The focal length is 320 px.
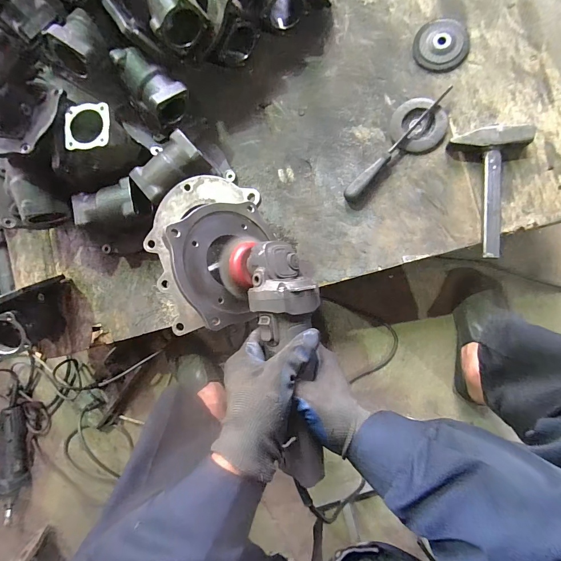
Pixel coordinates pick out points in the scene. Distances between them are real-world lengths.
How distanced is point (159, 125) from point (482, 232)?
2.029ft

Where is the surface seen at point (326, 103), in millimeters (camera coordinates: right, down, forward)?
(92, -354, 646)

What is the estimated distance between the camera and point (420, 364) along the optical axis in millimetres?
719

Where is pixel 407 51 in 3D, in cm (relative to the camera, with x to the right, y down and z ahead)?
(24.6, -44.3, 62.7)

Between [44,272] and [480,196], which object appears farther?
[44,272]

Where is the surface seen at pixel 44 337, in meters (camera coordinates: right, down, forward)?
(-0.502, 0.122, 0.687)

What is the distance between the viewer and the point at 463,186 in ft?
1.935

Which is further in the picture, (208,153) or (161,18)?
(208,153)

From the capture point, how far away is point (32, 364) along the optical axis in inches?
34.47

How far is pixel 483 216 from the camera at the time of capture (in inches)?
22.29

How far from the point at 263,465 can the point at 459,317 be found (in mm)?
578

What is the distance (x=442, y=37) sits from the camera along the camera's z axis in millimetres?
605

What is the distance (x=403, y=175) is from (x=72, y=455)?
106.4 centimetres

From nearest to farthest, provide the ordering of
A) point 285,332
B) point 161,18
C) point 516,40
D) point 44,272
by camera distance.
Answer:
1. point 285,332
2. point 161,18
3. point 516,40
4. point 44,272

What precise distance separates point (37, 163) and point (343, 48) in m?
0.609

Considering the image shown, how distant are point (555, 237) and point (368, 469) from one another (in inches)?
27.65

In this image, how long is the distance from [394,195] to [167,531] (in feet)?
1.949

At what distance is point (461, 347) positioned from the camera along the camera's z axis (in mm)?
674

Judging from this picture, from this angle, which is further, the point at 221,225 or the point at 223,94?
the point at 223,94

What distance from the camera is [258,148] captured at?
2.183 feet

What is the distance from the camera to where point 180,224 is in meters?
0.388

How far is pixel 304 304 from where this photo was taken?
35.1cm

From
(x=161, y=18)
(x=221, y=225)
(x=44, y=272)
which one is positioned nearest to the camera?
(x=221, y=225)
